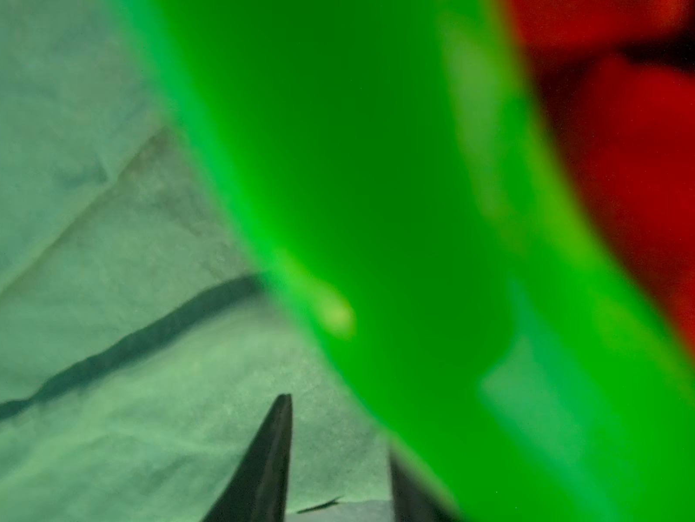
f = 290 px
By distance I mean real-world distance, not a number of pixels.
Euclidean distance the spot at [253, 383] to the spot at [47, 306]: 10cm.
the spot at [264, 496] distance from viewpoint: 6cm.
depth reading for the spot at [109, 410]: 15cm.
